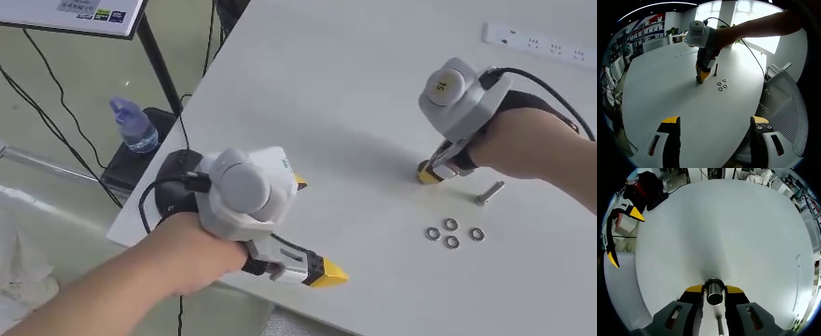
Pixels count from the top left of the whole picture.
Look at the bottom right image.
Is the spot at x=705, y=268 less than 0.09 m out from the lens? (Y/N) N
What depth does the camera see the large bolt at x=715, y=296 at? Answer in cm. Along the camera's viewing axis, the large bolt at x=715, y=296 is 7.8 cm out.
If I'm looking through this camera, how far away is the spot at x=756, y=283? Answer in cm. The estimated depth of the spot at x=756, y=283 from the camera is 13.7 cm.
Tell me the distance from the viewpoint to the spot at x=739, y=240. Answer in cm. From the lens, the spot at x=739, y=240 is about 15.5 cm away.
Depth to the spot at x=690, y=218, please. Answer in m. From the viewpoint of this photo, the spot at x=690, y=218 is 0.168 m away.
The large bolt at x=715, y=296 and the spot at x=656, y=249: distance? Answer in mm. As the crow flies, the large bolt at x=715, y=296 to the spot at x=656, y=249 is 179 mm.
